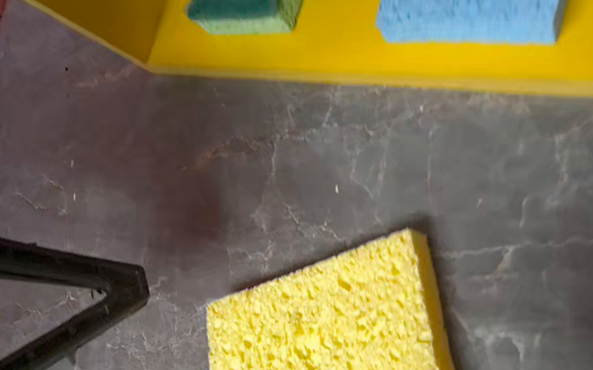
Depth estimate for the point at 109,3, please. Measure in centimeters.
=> Approximately 31.4 centimeters.
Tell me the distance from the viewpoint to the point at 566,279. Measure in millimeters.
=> 140 millimeters from the camera.
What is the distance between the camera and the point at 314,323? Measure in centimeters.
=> 19.1 centimeters from the camera.
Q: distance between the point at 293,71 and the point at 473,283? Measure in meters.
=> I get 0.140 meters.
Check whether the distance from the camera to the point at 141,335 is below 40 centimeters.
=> Yes.
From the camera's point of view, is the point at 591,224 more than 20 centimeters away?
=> No.
